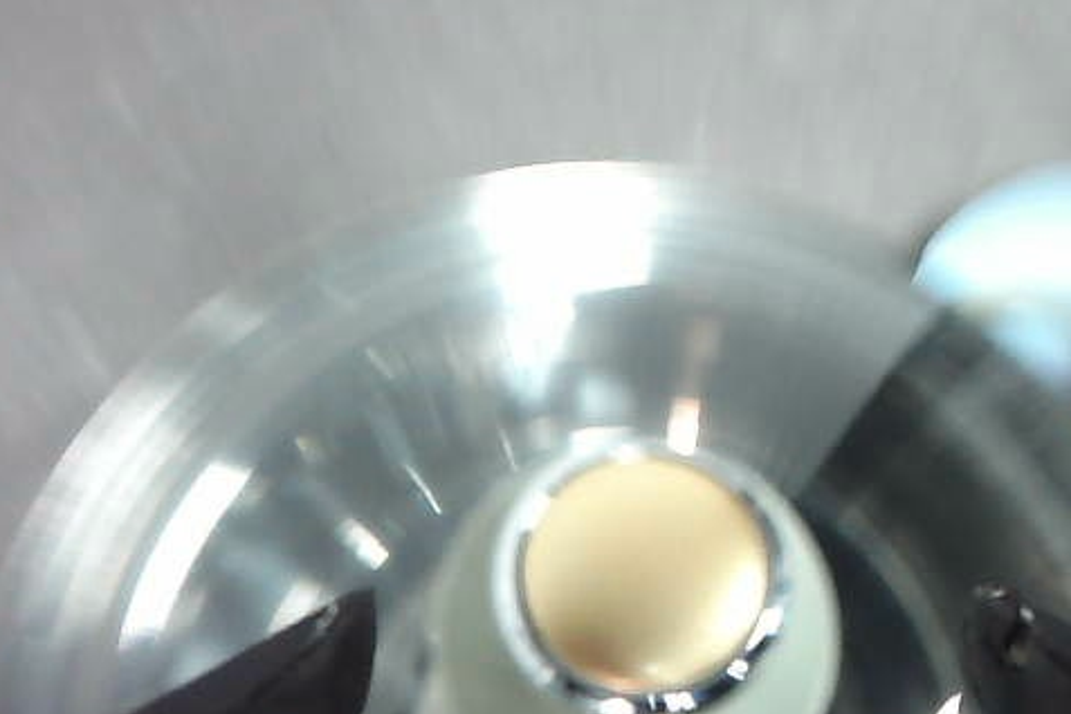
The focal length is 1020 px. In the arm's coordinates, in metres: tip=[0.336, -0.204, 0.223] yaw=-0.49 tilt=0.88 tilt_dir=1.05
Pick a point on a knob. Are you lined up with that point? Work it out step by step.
Knob: pixel (647, 638)
Going straight down, the gripper lands at: (669, 664)
Error right in the picture ≈ -0.003 m
Error up in the picture ≈ 0.004 m
Picture right, in the arm's axes = (cos(yaw), sin(yaw)) = (cos(-0.49), sin(-0.49)) = (0.882, -0.471)
Picture up, in the arm's axes = (-sin(yaw), cos(yaw)) = (0.471, 0.882)
Move = error right × picture right + error up × picture up = -0.003 × (0.882, -0.471) + 0.004 × (0.471, 0.882) = (-0.001, 0.005) m
New position = tip + move = (0.336, -0.204) + (-0.001, 0.005) = (0.335, -0.199) m
Distance to move = √((-0.001)² + 0.005²) = 0.005 m
Lined up (within 0.02 m)? 0.005 < 0.02, so yes
